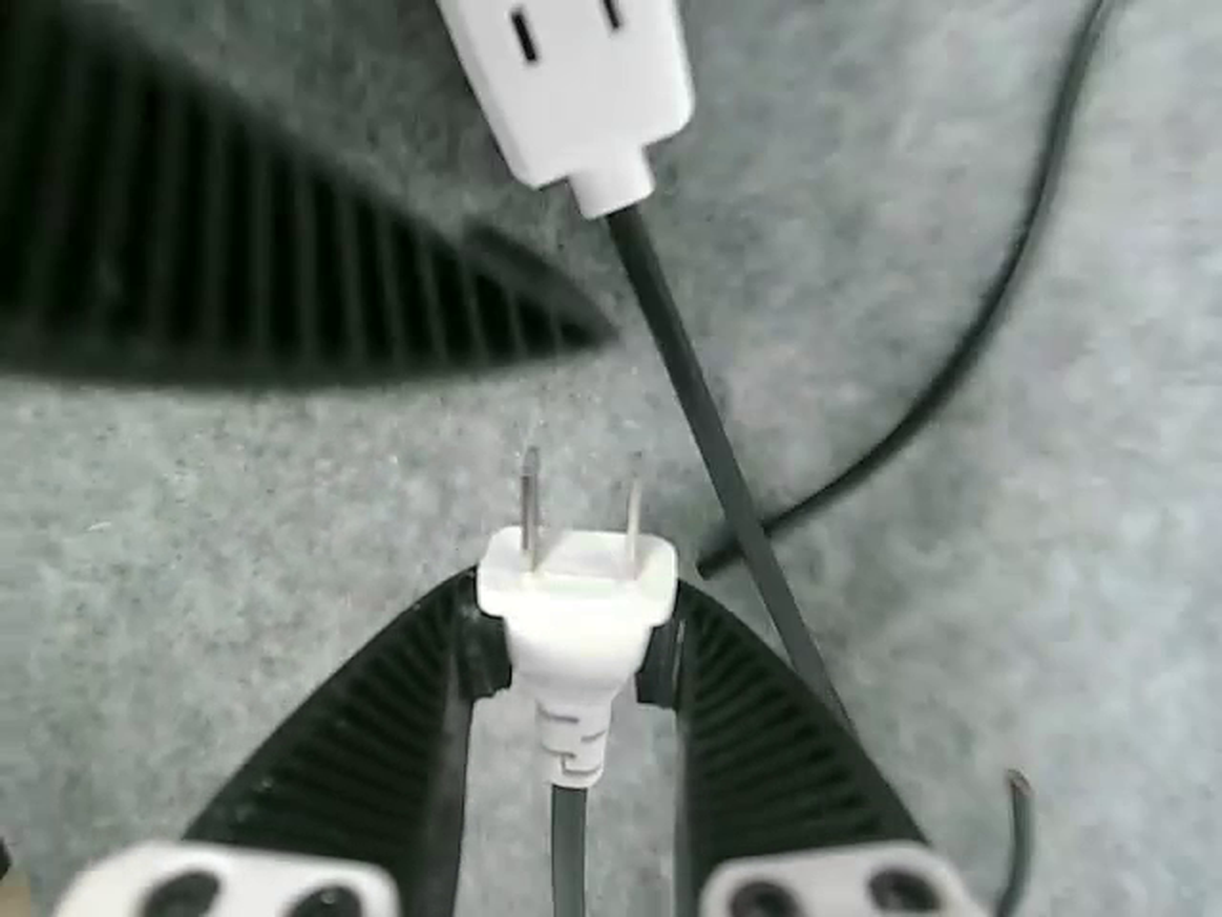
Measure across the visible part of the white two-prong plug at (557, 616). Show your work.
Actual span ≈ 2.4 cm
Endpoints: (477, 582), (644, 654)
Span in the image = √((644 − 477)² + (654 − 582)²) = 182 px
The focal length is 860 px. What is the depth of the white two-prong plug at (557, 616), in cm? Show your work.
Depth = focal length × actual span / span in the image = 860 × 2.4 / 182 = 11.3 cm
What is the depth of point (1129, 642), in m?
0.194
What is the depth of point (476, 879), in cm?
19.1
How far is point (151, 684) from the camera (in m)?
0.164
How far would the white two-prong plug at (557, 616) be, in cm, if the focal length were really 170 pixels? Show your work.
Depth = focal length × actual span / span in the image = 170 × 2.4 / 182 = 2.2 cm
